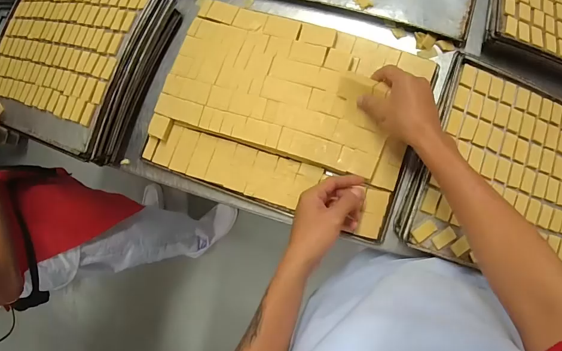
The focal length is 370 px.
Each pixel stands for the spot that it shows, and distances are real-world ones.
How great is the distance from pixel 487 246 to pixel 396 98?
8.61 inches

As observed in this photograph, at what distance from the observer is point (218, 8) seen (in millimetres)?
593

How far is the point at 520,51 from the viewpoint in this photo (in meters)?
0.501

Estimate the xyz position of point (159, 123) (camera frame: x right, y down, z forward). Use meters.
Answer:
(-0.207, -0.089, 0.596)

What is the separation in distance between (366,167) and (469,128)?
172mm

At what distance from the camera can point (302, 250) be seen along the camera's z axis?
1.417ft

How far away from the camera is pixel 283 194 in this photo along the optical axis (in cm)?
57.4

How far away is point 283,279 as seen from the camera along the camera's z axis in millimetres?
428

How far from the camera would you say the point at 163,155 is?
1.994 feet

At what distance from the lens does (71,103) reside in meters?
0.553

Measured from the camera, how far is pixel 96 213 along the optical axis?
79.4 centimetres

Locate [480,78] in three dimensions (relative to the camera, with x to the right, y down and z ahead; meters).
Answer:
(0.305, -0.161, 0.505)

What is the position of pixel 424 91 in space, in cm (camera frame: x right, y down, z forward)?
(17.6, -10.9, 43.0)

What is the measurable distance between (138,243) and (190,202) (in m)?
0.578

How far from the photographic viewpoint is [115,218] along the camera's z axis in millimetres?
855
